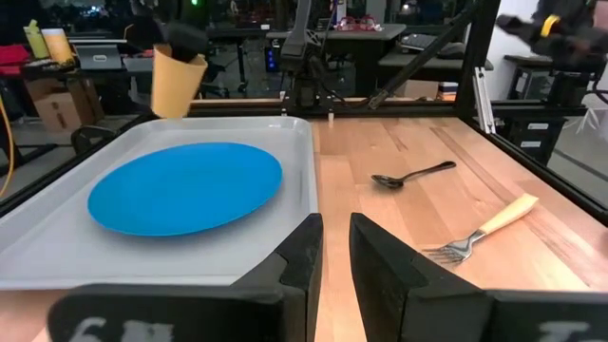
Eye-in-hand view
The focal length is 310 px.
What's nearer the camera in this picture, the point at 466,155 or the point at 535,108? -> That would be the point at 466,155.
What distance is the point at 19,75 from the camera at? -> Close to 172.8 centimetres.
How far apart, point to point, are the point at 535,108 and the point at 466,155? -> ~32.8 centimetres
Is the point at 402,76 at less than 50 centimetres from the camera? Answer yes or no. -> No.
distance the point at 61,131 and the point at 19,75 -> That's roughly 131.2 centimetres.
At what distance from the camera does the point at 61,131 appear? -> Looks like 284.6 centimetres.
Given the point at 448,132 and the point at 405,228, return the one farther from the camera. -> Probably the point at 448,132.
